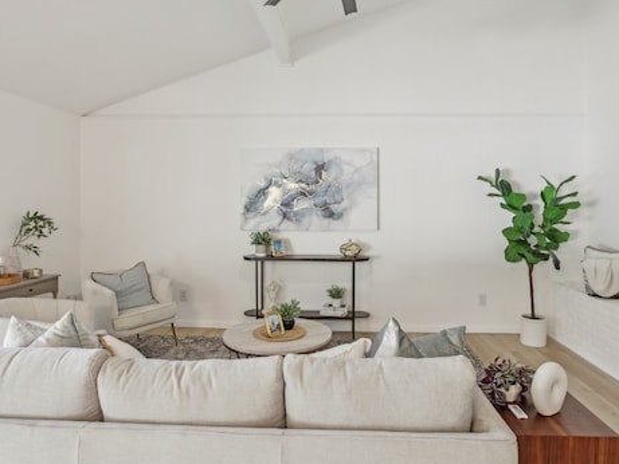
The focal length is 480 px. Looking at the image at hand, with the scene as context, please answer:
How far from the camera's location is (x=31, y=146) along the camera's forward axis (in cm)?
466

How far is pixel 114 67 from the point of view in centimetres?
446

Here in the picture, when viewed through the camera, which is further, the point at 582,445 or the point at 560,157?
the point at 560,157

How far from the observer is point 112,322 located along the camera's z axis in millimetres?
4060

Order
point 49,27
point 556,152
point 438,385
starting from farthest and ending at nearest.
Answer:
1. point 556,152
2. point 49,27
3. point 438,385

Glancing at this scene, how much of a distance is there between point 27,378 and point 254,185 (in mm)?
3673

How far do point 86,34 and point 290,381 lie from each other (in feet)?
11.2

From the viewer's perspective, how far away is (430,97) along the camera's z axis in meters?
4.97

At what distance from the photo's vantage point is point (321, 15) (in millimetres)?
4669

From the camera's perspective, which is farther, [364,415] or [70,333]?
[70,333]

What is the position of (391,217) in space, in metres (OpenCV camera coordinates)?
(0.88, -0.15, 5.07)

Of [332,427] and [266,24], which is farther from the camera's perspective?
[266,24]

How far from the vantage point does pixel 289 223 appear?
516cm

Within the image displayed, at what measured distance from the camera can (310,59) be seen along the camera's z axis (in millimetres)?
5056

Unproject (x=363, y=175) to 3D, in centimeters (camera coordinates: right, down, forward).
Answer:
(58, -61, 505)

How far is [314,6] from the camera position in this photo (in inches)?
175

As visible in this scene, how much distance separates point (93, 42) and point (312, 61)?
215 centimetres

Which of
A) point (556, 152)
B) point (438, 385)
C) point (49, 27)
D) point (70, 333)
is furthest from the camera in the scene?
point (556, 152)

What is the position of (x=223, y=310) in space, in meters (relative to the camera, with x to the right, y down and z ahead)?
(-0.93, 0.85, 5.32)

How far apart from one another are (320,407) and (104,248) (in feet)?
14.9

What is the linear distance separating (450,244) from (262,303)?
2.11m

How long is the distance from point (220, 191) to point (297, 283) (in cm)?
131

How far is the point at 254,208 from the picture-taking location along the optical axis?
5.19 m
